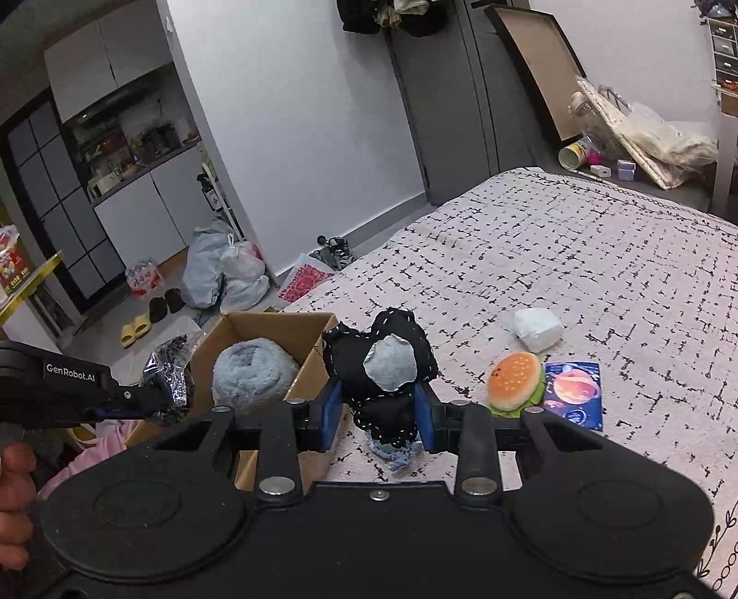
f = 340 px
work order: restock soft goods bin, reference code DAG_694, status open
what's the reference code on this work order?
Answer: the reference code is DAG_694.
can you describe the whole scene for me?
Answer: a gripper with blue fingertips is holding a black fabric item with white stitching over a bed with a pale patterned cover. a burger-shaped toy, a small white item and a blue packet lie on the bed, and a cardboard box with a fluffy grey-blue thing in it sits to the left. behind that there's a white wall, some bags and shoes on the floor, and a kitchen area.
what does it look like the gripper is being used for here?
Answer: it looks like it's moving small soft items between the bed and a cardboard box.
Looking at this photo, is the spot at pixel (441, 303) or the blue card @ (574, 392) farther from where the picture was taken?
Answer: The spot at pixel (441, 303).
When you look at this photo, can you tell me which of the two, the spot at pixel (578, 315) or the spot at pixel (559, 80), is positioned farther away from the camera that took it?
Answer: The spot at pixel (559, 80).
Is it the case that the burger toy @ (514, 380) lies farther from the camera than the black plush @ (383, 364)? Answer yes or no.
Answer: Yes.
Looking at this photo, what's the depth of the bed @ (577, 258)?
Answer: 409 millimeters.
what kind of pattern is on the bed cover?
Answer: broken dark lines on a pale background
